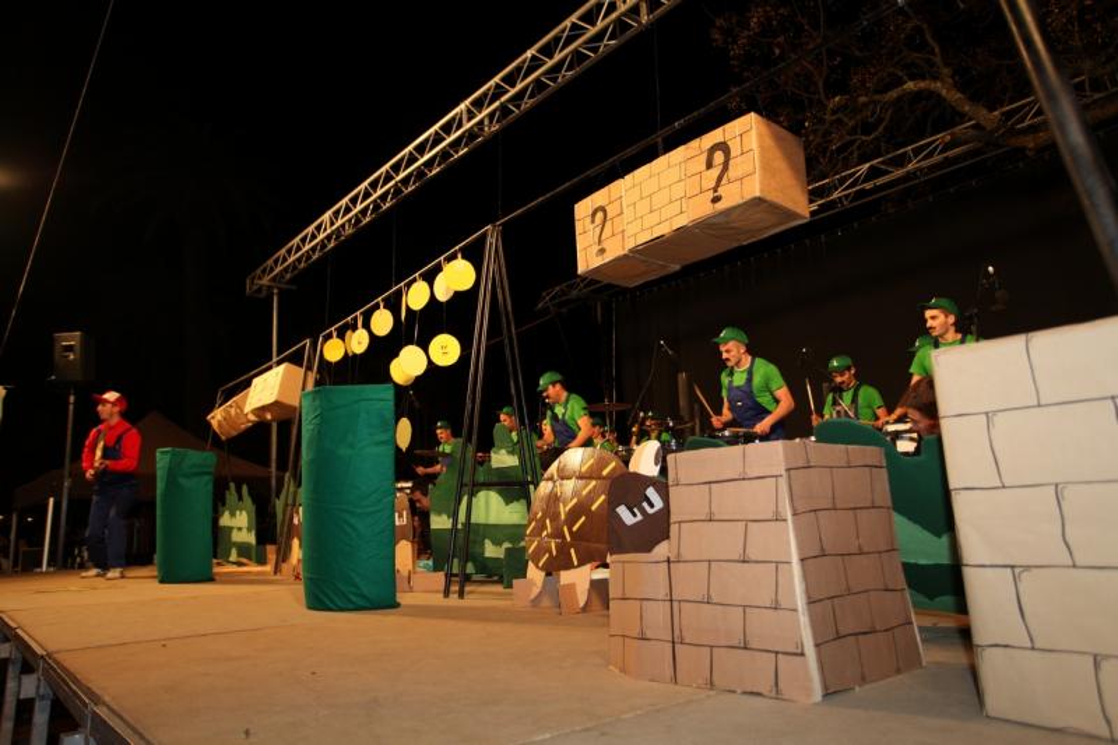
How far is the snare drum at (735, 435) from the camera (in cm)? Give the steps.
Edges: (710, 438), (756, 434)
True size ≈ 27.6 cm
Size in the image = sqrt((756 - 710)^2 + (438 - 434)^2) = 46 px
Focal length ≈ 740 px
Distance = focal length * true size / size in the image = 740 * 27.6 / 46 = 444.0 cm
